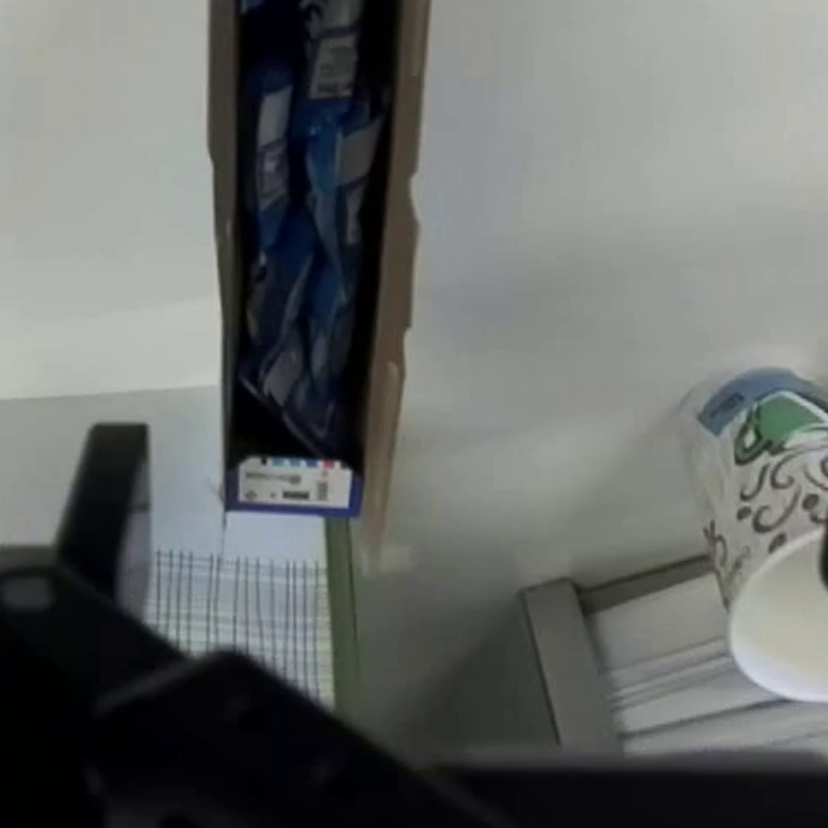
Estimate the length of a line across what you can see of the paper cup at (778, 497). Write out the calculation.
True span ≈ 12.7 cm
Endpoints: (752, 373), (822, 702)
Span in pixels = √((822 − 752)² + (702 − 373)²) = 336 px
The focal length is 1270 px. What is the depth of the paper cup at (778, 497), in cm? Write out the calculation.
Depth = focal length × true span ÷ span in pixels = 1270 × 12.7 ÷ 336 = 48.0 cm
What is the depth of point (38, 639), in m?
0.109
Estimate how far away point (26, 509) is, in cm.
45.5
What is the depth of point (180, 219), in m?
0.475
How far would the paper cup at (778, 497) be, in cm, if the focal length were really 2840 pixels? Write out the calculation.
Depth = focal length × true span ÷ span in pixels = 2840 × 12.7 ÷ 336 = 107.3 cm
